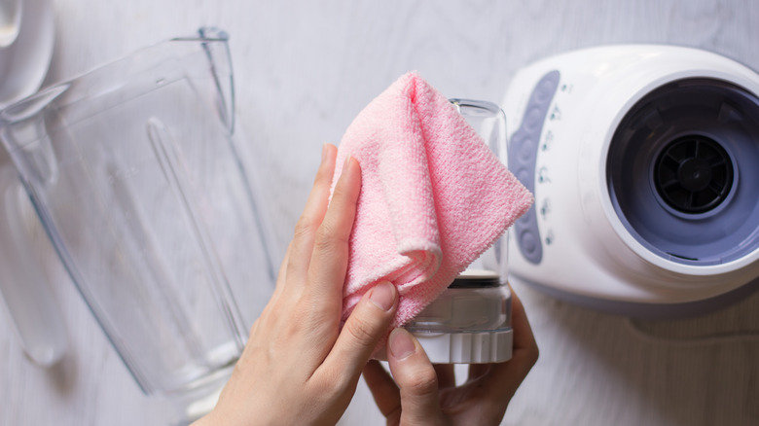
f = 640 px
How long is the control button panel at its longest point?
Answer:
About 11.5 cm.
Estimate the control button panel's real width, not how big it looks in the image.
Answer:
About 2.5 cm.
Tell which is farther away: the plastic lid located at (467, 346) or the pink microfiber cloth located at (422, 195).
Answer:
The plastic lid.
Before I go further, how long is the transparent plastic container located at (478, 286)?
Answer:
About 13.8 cm.
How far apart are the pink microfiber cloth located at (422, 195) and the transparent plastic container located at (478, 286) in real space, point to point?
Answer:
About 8.1 cm.
